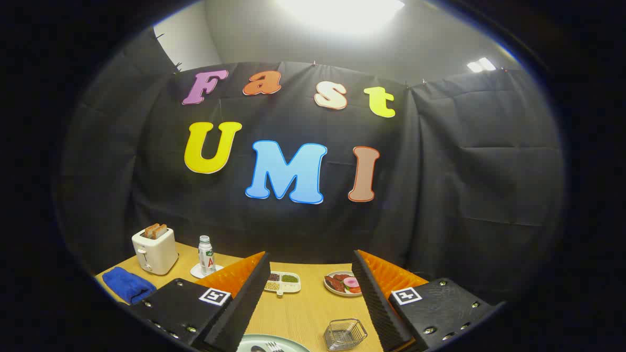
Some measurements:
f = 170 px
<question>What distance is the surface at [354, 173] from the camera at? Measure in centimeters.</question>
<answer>about 73.1 centimetres</answer>
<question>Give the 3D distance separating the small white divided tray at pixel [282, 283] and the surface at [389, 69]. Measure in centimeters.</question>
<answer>about 137.5 centimetres</answer>
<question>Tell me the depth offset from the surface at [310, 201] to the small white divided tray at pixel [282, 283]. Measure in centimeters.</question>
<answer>about -20.5 centimetres</answer>
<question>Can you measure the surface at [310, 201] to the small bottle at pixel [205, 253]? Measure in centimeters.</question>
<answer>about 46.9 centimetres</answer>
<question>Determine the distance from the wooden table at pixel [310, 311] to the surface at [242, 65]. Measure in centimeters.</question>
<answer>about 127.7 centimetres</answer>
